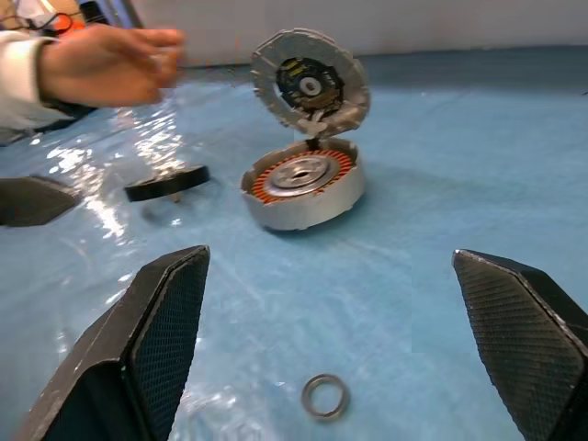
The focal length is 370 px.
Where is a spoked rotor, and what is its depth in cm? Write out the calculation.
Position in the image: (168, 181)
Opposite edges: (130, 200), (208, 175)
Size in the image = sqrt((208 - 130)^2 + (200 - 175)^2) = 82 px
Physical size: about 8.0 cm
Depth = focal length * physical size / size in the image = 370 * 8.0 / 82 = 36.1 cm
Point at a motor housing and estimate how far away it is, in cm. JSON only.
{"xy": [303, 186], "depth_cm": 26.6}
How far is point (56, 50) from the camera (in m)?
0.342
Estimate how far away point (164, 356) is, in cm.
7.1
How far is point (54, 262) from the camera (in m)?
0.340
